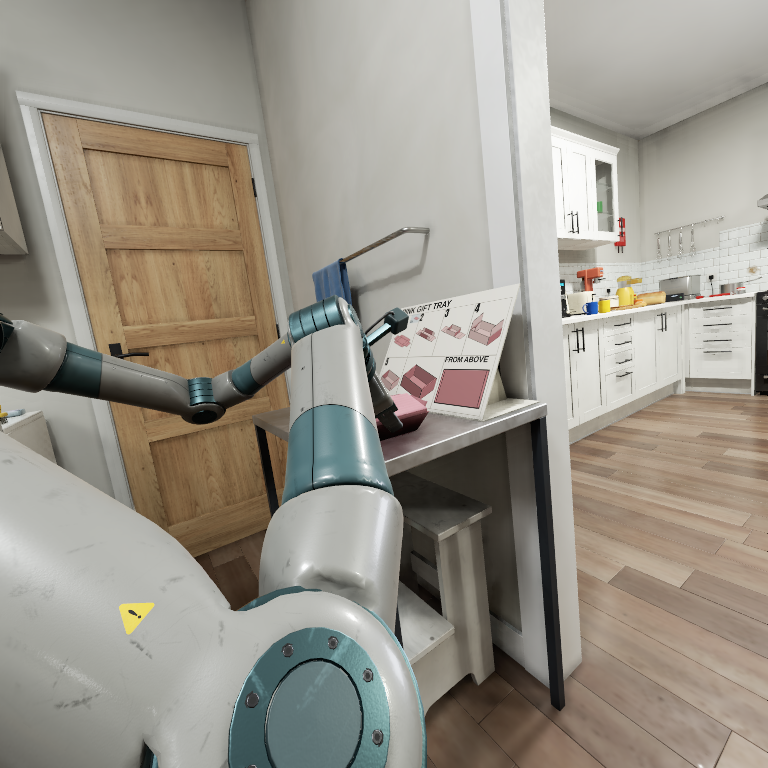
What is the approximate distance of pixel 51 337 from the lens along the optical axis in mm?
656

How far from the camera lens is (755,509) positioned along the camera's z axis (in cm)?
162.1

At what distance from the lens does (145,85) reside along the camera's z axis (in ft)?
5.258

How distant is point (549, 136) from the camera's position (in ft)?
2.729

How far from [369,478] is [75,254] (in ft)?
6.168

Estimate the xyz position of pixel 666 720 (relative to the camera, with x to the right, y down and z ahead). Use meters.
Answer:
(0.664, 0.791, 0.859)

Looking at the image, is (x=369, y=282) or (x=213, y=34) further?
(x=213, y=34)

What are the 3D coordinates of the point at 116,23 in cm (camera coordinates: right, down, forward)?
(-112.6, -151.7, 153.8)

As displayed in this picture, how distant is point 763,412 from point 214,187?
160.52 inches

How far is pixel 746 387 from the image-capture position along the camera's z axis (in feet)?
10.991

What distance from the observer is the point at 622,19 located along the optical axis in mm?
2316

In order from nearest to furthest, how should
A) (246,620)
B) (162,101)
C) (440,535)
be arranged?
(246,620) < (440,535) < (162,101)

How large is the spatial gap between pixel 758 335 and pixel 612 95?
7.962 feet

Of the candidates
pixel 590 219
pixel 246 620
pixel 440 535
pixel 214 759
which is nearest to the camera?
pixel 214 759

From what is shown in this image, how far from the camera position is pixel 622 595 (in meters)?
1.241

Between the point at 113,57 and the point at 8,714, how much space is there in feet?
7.510

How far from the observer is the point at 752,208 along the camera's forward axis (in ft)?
11.381

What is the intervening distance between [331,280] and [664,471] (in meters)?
2.121

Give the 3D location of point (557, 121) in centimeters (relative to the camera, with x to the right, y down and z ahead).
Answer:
(155.0, -234.5, 326.5)

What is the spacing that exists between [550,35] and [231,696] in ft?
11.340

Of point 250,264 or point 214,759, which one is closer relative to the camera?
point 214,759

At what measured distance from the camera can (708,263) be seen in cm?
379.5

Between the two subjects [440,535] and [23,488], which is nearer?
[23,488]
